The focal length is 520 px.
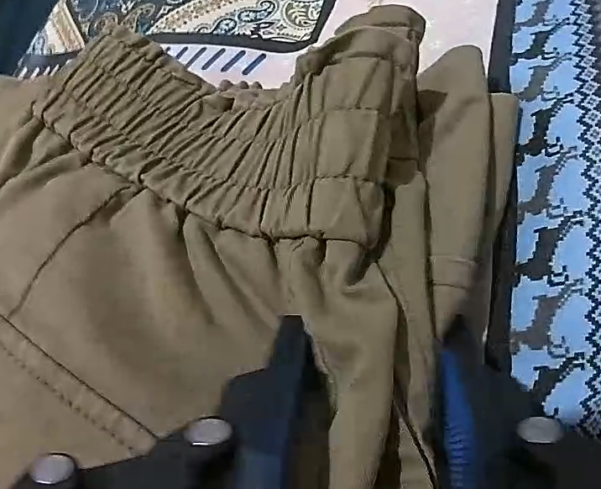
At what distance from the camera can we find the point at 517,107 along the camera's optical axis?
0.119m

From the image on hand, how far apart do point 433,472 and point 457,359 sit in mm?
24

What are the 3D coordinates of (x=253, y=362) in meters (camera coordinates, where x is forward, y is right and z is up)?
(0.124, -0.012, -0.029)

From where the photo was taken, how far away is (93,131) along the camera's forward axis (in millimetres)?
172

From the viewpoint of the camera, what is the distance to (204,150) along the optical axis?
157mm

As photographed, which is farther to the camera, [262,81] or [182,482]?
[262,81]

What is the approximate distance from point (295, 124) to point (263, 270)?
4.0 centimetres

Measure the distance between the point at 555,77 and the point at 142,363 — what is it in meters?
0.130

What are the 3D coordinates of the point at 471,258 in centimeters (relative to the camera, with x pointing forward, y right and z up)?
(10.6, 3.6, -0.3)

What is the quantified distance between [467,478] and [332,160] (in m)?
0.080

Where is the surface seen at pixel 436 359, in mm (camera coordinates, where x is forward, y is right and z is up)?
(100, 27, -23)

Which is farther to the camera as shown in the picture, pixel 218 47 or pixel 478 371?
pixel 218 47

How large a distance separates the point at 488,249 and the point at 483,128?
30 mm

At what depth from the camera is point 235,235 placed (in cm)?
13.8

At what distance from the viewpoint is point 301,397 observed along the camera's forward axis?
0.090m

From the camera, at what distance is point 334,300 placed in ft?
0.377

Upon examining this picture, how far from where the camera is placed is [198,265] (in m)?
0.140

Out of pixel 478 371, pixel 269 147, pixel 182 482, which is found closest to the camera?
pixel 182 482

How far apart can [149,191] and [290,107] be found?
0.051 metres

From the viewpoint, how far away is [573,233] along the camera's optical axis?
98 millimetres

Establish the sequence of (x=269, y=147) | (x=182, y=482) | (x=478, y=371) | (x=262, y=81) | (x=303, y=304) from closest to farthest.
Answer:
(x=182, y=482) < (x=478, y=371) < (x=303, y=304) < (x=269, y=147) < (x=262, y=81)

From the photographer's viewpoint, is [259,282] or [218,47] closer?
[259,282]

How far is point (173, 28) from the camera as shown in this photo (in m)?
0.244
